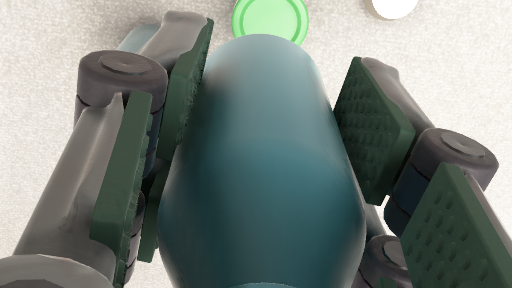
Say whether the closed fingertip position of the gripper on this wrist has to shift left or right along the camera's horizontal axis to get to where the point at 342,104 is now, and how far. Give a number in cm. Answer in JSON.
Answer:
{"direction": "right", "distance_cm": 2.3}

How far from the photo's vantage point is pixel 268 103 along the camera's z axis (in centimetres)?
10.3

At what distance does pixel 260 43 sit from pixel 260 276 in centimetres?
8.5

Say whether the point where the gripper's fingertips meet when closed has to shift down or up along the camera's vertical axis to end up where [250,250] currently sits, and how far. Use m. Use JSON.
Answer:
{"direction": "down", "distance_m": 0.017}

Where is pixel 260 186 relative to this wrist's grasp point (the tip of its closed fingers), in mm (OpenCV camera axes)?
(-1, 8, -48)

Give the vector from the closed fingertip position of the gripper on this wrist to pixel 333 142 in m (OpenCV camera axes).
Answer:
(0.015, 0.000, -0.029)

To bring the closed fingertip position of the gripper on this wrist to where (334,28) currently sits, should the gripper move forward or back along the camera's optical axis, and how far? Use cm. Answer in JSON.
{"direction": "forward", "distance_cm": 21.5}

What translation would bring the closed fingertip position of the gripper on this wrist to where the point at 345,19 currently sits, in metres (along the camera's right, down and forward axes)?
(0.063, -0.090, 0.212)

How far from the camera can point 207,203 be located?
82 mm

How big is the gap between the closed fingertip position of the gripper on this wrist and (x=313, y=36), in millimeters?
235

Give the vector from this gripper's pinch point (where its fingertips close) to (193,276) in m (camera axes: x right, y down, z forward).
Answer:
(-0.012, 0.022, -0.052)

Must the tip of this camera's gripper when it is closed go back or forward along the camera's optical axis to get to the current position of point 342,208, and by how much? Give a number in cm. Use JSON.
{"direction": "back", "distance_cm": 4.4}

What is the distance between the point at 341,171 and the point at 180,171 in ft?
0.103

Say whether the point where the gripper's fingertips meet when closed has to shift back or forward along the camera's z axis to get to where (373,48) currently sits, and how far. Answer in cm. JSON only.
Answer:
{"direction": "forward", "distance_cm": 22.2}

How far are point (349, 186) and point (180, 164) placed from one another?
34mm

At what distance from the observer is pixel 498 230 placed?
0.232 ft

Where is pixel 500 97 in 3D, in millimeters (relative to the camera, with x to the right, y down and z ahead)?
(194, -37, 371)

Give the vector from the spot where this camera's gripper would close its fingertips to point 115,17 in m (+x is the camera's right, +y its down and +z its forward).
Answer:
(-0.104, -0.091, 0.210)

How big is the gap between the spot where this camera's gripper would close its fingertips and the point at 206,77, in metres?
0.025

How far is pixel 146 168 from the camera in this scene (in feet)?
0.302
